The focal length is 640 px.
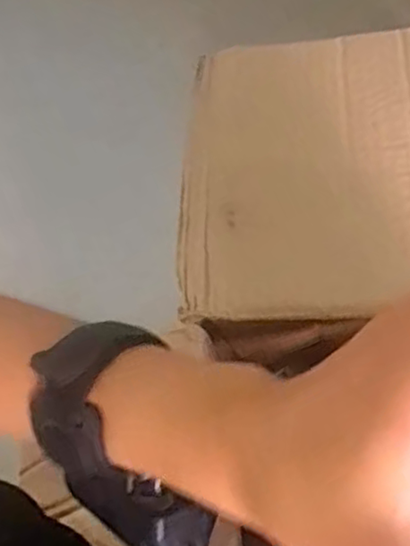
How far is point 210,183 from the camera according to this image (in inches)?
15.27

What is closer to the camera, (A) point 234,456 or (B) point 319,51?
(A) point 234,456

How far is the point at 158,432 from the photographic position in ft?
0.735

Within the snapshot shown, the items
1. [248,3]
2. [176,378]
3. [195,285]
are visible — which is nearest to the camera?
[176,378]

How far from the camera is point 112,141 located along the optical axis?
6.638 ft

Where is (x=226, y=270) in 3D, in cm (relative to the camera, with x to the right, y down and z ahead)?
(1.2, -0.2, 36.7)

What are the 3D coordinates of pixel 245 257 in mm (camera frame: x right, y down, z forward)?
(24, -10, 368)

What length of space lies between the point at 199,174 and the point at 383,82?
13.1 cm

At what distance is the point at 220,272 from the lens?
0.367 metres

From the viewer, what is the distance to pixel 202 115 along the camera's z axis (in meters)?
0.416

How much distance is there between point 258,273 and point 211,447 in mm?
166

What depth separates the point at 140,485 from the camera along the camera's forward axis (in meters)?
0.267

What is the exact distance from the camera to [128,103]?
191.6 cm

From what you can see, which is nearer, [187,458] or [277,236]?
[187,458]

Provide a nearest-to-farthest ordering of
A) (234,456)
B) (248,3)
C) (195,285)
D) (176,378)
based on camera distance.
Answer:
1. (234,456)
2. (176,378)
3. (195,285)
4. (248,3)

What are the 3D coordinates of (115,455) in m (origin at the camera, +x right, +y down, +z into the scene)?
(-0.032, 0.064, 0.241)

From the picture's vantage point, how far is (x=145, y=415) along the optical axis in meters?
0.229

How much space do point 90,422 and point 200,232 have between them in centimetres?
16.3

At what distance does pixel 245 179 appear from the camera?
382 mm

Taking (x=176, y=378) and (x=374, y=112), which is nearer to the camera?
(x=176, y=378)

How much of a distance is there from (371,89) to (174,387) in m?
0.249

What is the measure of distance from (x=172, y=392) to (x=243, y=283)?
142 millimetres

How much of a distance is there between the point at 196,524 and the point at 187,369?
74 millimetres
